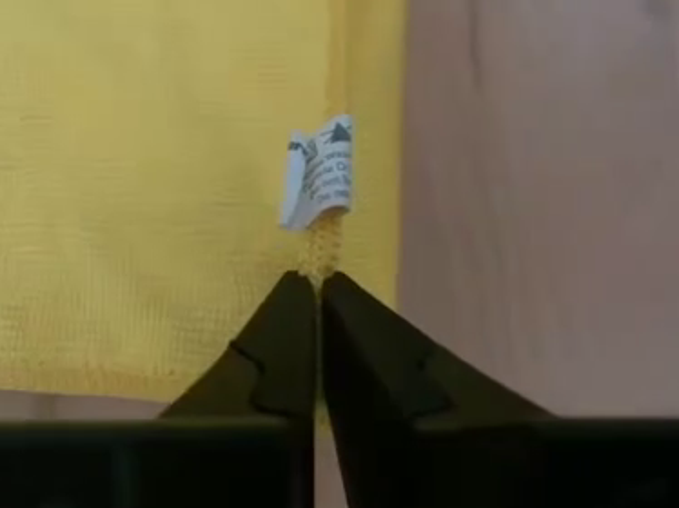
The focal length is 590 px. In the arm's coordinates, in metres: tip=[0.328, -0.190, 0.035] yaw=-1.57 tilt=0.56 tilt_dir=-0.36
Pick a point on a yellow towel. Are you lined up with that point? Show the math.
Yellow towel: pixel (13, 57)
Spot straight below the gripper: (284, 302)
Gap right in the image ≈ -0.063 m
Gap up in the image ≈ 0.057 m
Image right, in the arm's axes = (cos(yaw), sin(yaw)) = (cos(-1.57), sin(-1.57)) = (0.001, -1.000)
Image up, in the arm's axes = (-sin(yaw), cos(yaw)) = (1.000, 0.001)
Move = gap right · image right + gap up · image up = -0.063 · (0.001, -1.000) + 0.057 · (1.000, 0.001) = (0.057, 0.063) m
Goal = tip + move = (0.328, -0.190) + (0.057, 0.063) = (0.385, -0.127) m
Length of the move = √(0.057² + 0.063²) = 0.085 m
Lined up (within 0.02 m)? 0.085 ≥ 0.02, so no
